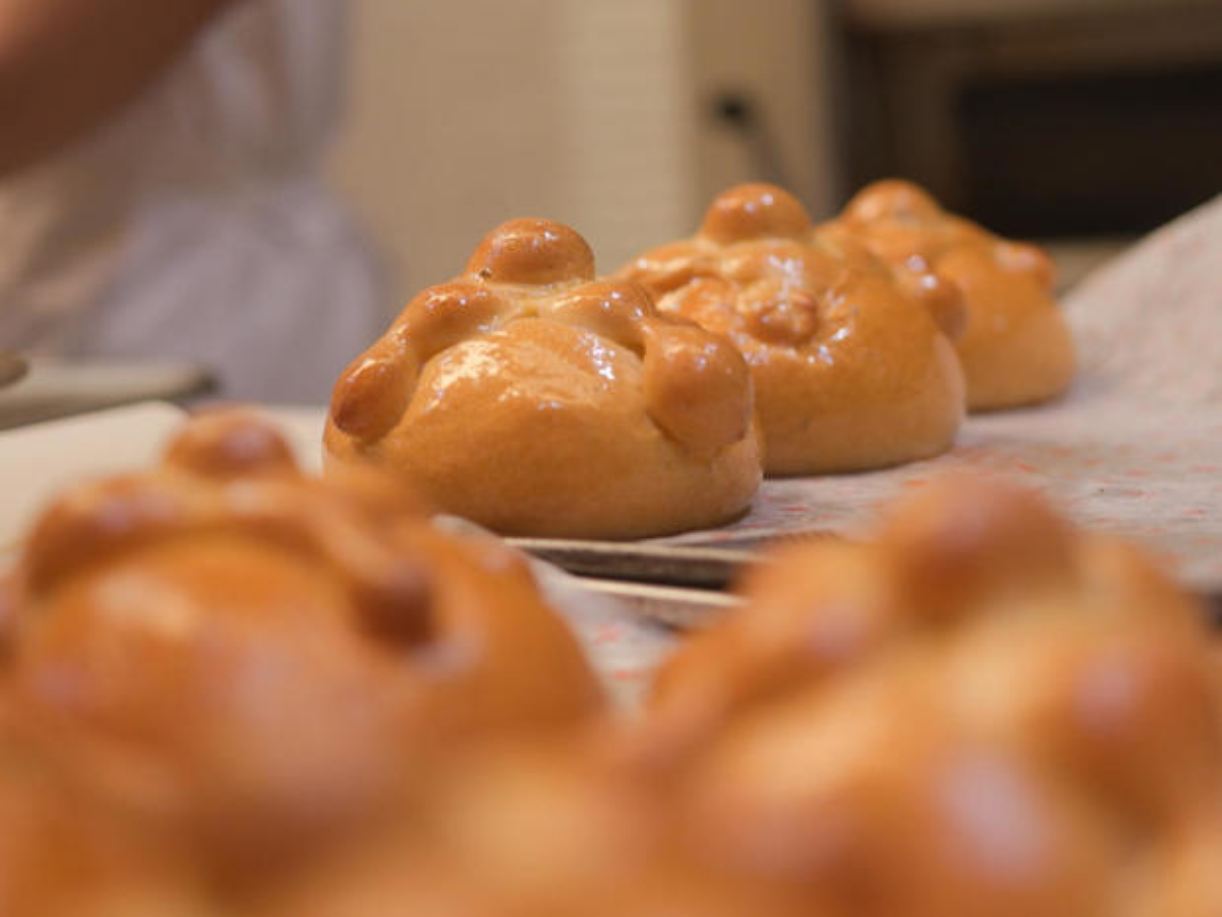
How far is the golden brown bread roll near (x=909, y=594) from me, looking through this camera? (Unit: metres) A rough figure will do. about 0.39 m
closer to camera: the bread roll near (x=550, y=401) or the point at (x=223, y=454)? the point at (x=223, y=454)
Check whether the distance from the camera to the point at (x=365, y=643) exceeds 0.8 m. no
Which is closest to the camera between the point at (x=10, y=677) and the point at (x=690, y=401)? the point at (x=10, y=677)
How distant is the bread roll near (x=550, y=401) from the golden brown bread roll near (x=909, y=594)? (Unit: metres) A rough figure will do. about 0.35 m
